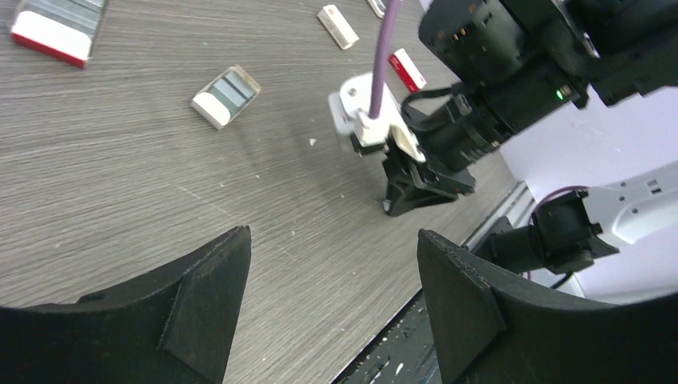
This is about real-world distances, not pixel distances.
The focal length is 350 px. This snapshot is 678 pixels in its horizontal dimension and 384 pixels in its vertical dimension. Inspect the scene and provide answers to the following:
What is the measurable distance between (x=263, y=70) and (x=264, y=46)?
0.03m

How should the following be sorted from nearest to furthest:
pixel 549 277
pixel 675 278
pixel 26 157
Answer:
1. pixel 26 157
2. pixel 549 277
3. pixel 675 278

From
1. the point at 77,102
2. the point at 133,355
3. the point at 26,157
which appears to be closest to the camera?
the point at 133,355

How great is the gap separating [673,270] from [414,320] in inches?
24.55

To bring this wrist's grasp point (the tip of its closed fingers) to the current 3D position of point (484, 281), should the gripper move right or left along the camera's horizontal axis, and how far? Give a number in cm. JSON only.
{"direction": "right", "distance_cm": 3.9}

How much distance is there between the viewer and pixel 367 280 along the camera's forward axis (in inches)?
13.06

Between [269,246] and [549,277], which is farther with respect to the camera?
[549,277]

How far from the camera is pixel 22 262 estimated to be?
0.17 metres

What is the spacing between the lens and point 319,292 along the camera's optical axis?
0.29 metres

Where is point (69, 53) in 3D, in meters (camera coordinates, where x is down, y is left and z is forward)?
(-0.088, 0.169, 0.214)

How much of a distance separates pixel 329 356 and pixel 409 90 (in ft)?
1.36

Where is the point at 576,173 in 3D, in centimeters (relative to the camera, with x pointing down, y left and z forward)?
(-4.3, -48.0, 69.2)

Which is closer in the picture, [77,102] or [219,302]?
[219,302]

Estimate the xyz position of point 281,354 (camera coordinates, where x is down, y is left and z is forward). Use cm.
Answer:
(11.6, 4.2, 24.8)

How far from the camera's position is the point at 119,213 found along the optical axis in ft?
0.70

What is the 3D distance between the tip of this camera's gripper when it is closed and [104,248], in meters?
0.14

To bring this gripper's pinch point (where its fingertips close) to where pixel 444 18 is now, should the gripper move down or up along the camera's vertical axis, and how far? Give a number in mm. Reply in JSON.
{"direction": "up", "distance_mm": 129}

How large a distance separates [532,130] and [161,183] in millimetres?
721

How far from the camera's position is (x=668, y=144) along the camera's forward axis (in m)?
0.59

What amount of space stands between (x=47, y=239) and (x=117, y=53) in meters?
0.14

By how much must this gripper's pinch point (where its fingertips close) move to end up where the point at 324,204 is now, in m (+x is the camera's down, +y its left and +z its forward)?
(-0.008, 0.011, 0.182)

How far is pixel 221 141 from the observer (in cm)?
28.1

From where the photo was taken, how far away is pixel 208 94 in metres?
0.27

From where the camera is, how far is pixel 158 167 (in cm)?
23.9

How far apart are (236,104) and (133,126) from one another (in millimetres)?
81

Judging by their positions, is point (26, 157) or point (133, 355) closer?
point (133, 355)

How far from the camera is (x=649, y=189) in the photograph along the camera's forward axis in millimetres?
357
